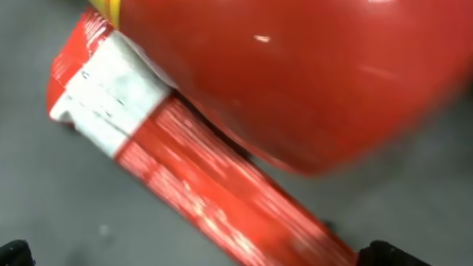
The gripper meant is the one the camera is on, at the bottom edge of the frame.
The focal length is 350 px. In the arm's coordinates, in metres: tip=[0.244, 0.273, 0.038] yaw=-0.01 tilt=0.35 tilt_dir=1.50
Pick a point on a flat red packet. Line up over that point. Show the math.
Flat red packet: pixel (200, 180)
Spot straight below the gripper: (197, 232)
Gap right in the image ~ 0.001 m
Gap up in the image ~ 0.020 m
Image right, in the arm's axes = (cos(yaw), sin(yaw)) = (cos(-0.01), sin(-0.01)) = (1.000, -0.010)
Image up, in the arm's axes = (-sin(yaw), cos(yaw)) = (0.010, 1.000)
Move = gap right * image right + gap up * image up = 0.001 * (1.000, -0.010) + 0.020 * (0.010, 1.000) = (0.001, 0.020) m
Goal = tip + move = (0.244, 0.273) + (0.001, 0.020) = (0.245, 0.293) m
Distance to move = sqrt(0.001**2 + 0.020**2) = 0.02002 m
Lined up to begin with (within 0.02 m)? 0.02002 >= 0.02, so no
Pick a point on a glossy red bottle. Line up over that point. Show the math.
Glossy red bottle: pixel (307, 42)
Spot straight below the gripper: (197, 232)
Gap right in the image ~ 0.014 m
Gap up in the image ~ 0.052 m
Image right, in the arm's axes = (cos(yaw), sin(yaw)) = (cos(-0.01), sin(-0.01)) = (1.000, -0.010)
Image up, in the arm's axes = (-sin(yaw), cos(yaw)) = (0.010, 1.000)
Move = gap right * image right + gap up * image up = 0.014 * (1.000, -0.010) + 0.052 * (0.010, 1.000) = (0.015, 0.052) m
Goal = tip + move = (0.244, 0.273) + (0.015, 0.052) = (0.259, 0.325) m
Distance to move = sqrt(0.015**2 + 0.052**2) = 0.054 m
Lined up to begin with (within 0.02 m)? 0.054 >= 0.02, so no
